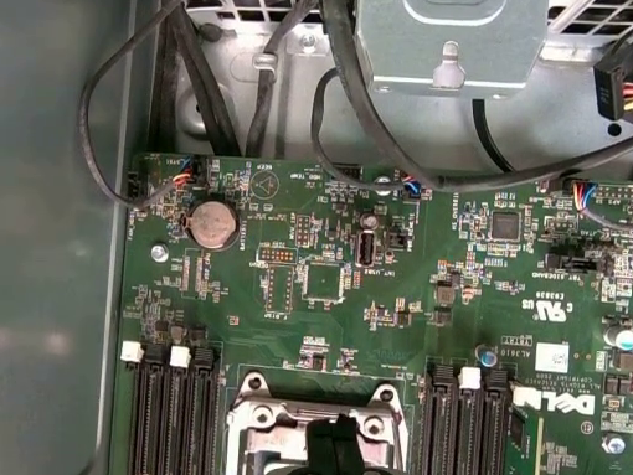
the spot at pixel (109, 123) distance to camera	19.4 cm
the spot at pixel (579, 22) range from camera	20.3 cm
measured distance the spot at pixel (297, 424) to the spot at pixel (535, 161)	15.4 cm
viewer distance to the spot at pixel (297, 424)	20.3 cm
